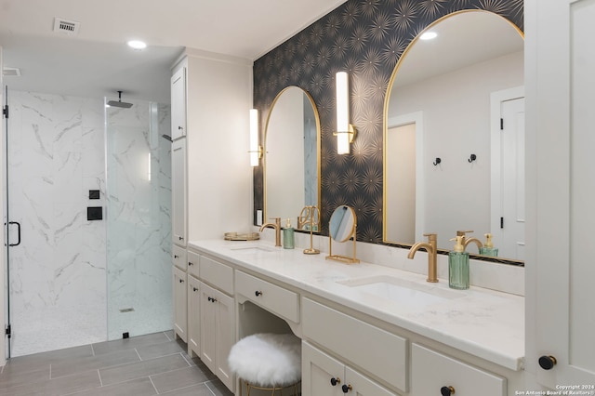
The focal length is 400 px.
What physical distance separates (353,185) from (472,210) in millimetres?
738

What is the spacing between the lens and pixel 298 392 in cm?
227

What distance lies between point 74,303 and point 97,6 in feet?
10.2

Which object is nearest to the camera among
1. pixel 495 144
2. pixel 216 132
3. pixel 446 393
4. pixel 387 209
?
pixel 446 393

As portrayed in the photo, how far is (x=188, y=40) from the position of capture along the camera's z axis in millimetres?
2820

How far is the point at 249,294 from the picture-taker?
2.06 metres

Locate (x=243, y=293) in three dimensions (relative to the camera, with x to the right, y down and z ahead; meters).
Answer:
(-0.29, 0.50, 2.13)

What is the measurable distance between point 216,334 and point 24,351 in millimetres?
1909

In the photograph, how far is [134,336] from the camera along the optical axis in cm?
358

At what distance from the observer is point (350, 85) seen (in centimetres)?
224

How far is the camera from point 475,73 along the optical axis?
160cm

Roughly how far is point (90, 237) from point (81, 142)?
39.4 inches

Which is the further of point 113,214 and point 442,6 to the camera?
point 113,214

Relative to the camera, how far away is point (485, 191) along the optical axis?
5.13ft

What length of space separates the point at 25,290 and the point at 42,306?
8.7 inches

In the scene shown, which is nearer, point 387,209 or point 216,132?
point 387,209

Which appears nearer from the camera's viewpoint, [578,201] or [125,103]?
[578,201]

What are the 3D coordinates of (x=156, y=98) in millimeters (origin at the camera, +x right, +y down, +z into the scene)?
(-1473, -1045, 4230)

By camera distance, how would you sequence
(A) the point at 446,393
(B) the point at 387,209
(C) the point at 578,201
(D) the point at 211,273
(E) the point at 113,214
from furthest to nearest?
(E) the point at 113,214
(D) the point at 211,273
(B) the point at 387,209
(A) the point at 446,393
(C) the point at 578,201

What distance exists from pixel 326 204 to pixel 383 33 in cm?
101

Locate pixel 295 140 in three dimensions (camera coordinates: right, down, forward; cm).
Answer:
(-2, -39, 274)

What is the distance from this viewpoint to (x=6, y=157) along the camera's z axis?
11.0ft

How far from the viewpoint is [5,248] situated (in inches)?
149
